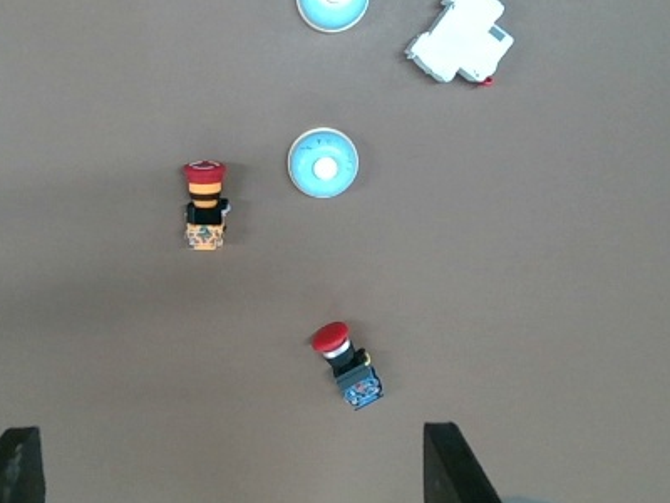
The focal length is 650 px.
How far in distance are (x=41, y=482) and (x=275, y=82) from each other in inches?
18.58

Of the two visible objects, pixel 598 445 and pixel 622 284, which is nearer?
pixel 622 284

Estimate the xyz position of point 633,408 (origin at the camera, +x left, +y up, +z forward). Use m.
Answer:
(-0.294, -0.154, 0.683)

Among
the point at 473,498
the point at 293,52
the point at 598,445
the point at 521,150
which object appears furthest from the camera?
the point at 598,445

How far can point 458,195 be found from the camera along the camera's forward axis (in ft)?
2.015

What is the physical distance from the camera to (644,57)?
591 millimetres

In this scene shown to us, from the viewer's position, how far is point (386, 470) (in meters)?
0.685

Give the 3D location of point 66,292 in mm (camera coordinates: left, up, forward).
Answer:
(262, -40, 613)

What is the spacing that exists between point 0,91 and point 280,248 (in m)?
0.297

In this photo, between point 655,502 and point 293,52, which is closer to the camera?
point 293,52

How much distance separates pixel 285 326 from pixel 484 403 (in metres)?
0.213

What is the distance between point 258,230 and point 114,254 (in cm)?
14.0

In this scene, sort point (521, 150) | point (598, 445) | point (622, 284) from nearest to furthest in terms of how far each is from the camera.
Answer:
point (521, 150)
point (622, 284)
point (598, 445)

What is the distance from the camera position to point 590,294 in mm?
648

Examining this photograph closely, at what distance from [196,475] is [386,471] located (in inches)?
7.62

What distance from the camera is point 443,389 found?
2.182ft

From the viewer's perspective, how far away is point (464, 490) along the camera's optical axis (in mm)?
125

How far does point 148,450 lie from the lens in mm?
663

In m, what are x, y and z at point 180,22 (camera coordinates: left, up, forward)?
(0.138, 0.204, 0.555)

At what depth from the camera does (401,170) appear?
0.605 meters

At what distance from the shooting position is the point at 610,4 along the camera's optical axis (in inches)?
22.71

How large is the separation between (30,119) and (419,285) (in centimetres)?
39.7

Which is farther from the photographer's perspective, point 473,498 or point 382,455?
point 382,455
